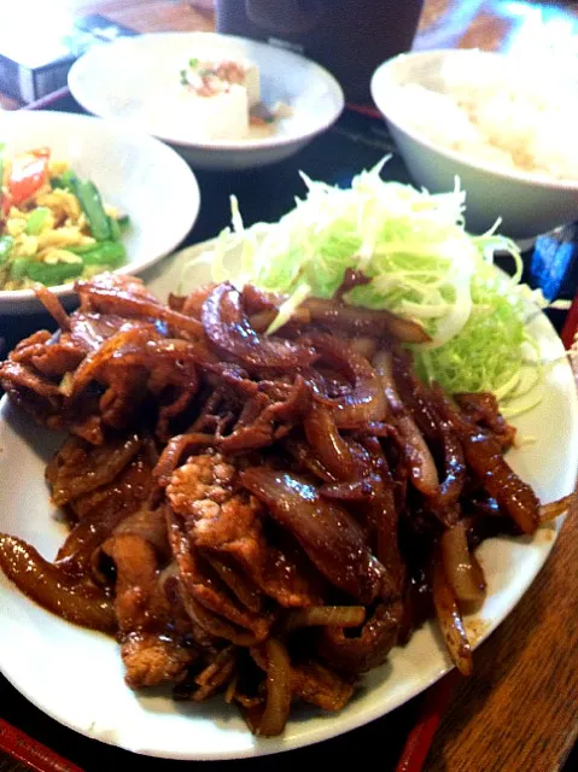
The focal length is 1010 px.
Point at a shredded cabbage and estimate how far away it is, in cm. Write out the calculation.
Position in the image: (398, 274)
Edge pixels: (232, 202), (533, 341)
Apparent size = sqrt((533 - 232)^2 + (341 - 202)^2) = 332 px
Actual size ≈ 12.8 cm
Distance from the camera = focal length * actual size / apparent size = 1010 * 12.8 / 332 = 38.9 cm
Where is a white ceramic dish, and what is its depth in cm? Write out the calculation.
Position in the image: (161, 110)
Edge pixels: (69, 74), (339, 112)
Apparent size = sqrt((339 - 69)^2 + (112 - 74)^2) = 273 px
Actual size ≈ 14.4 cm
Distance from the camera = focal length * actual size / apparent size = 1010 * 14.4 / 273 = 53.3 cm
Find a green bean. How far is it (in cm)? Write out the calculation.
Position in the image: (93, 209)
Edge pixels: (82, 180), (105, 239)
Apparent size = sqrt((105 - 82)^2 + (239 - 180)^2) = 63 px
Actual size ≈ 2.8 cm
Distance from the camera = focal length * actual size / apparent size = 1010 * 2.8 / 63 = 44.9 cm
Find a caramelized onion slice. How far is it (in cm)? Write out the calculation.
Position in the image: (408, 432)
Edge pixels: (378, 352), (432, 497)
Apparent size = sqrt((432 - 378)^2 + (497 - 352)^2) = 155 px
Actual size ≈ 5.0 cm
Distance from the camera = focal length * actual size / apparent size = 1010 * 5.0 / 155 = 32.6 cm
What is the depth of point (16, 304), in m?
0.377
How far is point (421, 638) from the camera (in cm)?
31.0
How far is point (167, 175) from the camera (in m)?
0.450
